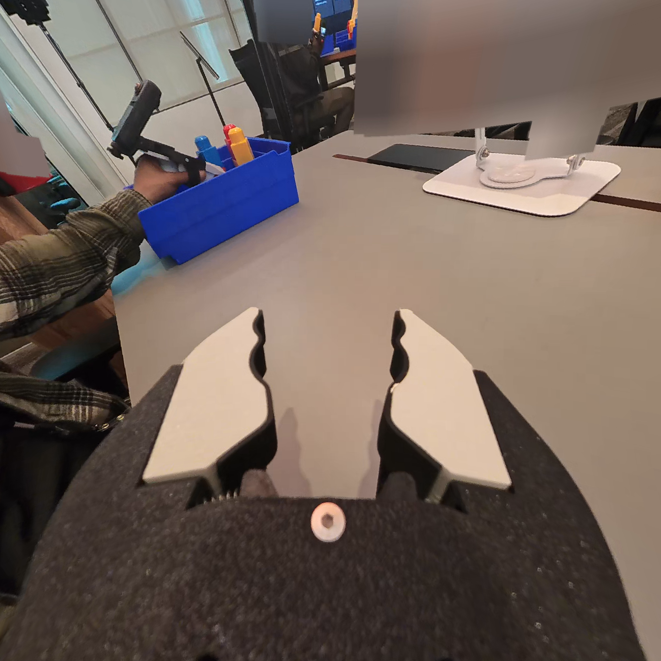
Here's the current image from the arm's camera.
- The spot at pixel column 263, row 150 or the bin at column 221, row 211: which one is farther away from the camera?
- the spot at pixel column 263, row 150
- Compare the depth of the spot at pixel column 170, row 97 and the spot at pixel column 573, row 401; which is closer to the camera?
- the spot at pixel column 573, row 401
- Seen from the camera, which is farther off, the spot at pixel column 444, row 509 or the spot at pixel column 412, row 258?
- the spot at pixel column 412, row 258
